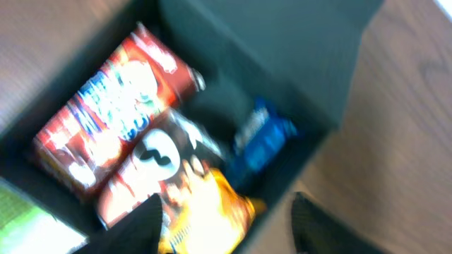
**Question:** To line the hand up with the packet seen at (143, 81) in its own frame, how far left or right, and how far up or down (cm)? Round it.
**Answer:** left by 7 / up by 3

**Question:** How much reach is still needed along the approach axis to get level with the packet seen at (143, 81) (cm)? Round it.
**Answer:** 11

